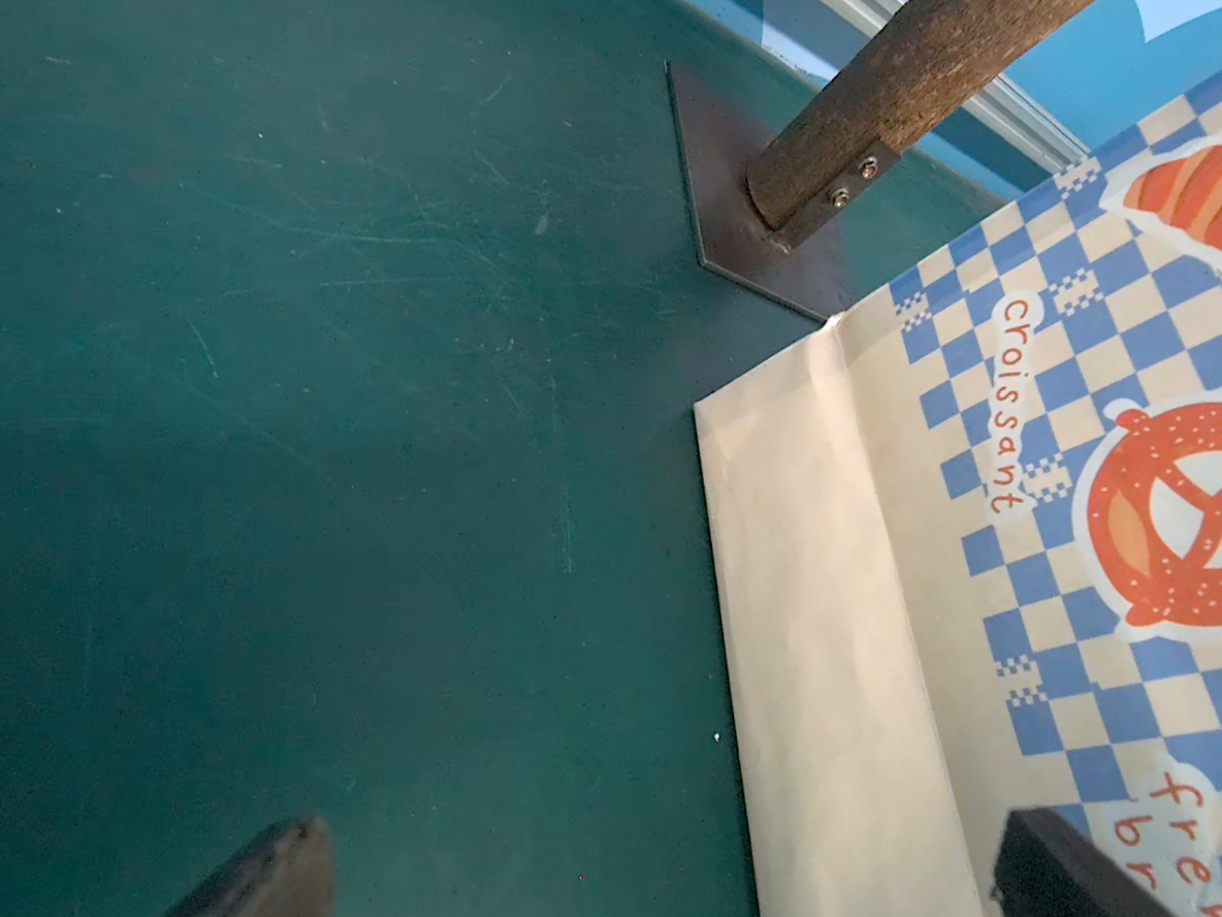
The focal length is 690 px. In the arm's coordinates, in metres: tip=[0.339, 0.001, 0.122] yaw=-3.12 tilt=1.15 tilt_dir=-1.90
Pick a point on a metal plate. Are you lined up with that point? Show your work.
Metal plate: at (803, 277)
Going straight down, the gripper lands at: (398, 844)
Error right in the picture ~ 0.177 m
Error up in the picture ~ 0.267 m
Picture right, in the arm's axes = (cos(yaw), sin(yaw)) = (cos(-3.12), sin(-3.12)) = (-1.000, -0.022)
Picture up, in the arm's axes = (-sin(yaw), cos(yaw)) = (0.022, -1.000)
Move = error right * picture right + error up * picture up = 0.177 * (-1.000, -0.022) + 0.267 * (0.022, -1.000) = (-0.171, -0.271) m
Target = tip + move = (0.339, 0.001) + (-0.171, -0.271) = (0.168, -0.270) m
Distance to move = sqrt((-0.171)**2 + (-0.271)**2) = 0.320 m
Lined up (within 0.02 m)? 0.320 >= 0.02, so no
